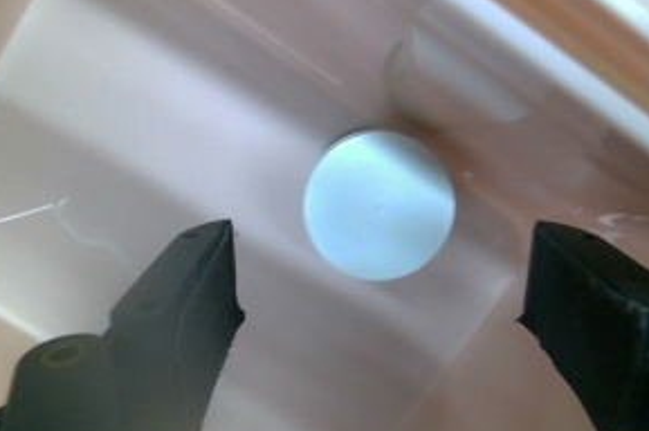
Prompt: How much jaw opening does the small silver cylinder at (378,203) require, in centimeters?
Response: 4.0

